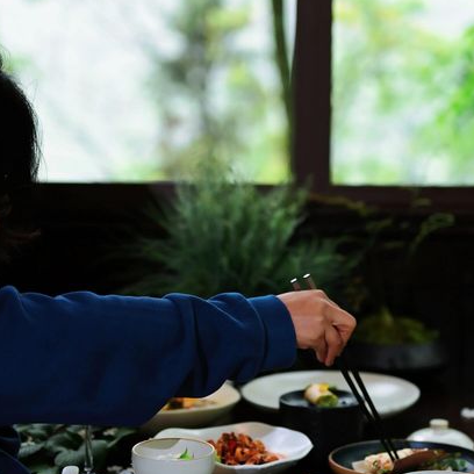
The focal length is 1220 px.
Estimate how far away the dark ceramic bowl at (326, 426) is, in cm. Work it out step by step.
Edges: (279, 421), (365, 421)
Actual size ≈ 13.5 cm
Size in pixels = 365 - 279 = 86 px
Distance = focal length · actual size / size in pixels = 1220 · 13.5 / 86 = 191.5 cm
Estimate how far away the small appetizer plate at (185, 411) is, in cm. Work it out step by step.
Edges: (142, 427), (240, 398)
Actual size ≈ 17.8 cm
Size in pixels = √((240 - 142)² + (427 - 398)²) = 102 px
Distance = focal length · actual size / size in pixels = 1220 · 17.8 / 102 = 212.9 cm
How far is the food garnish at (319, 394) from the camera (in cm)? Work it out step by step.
Edges: (303, 395), (337, 395)
Actual size ≈ 5.6 cm
Size in pixels = 337 - 303 = 34 px
Distance = focal length · actual size / size in pixels = 1220 · 5.6 / 34 = 200.9 cm
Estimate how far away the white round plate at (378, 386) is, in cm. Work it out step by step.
Edges: (241, 387), (420, 396)
Actual size ≈ 34.2 cm
Size in pixels = √((420 - 241)² + (396 - 387)²) = 179 px
Distance = focal length · actual size / size in pixels = 1220 · 34.2 / 179 = 233.1 cm
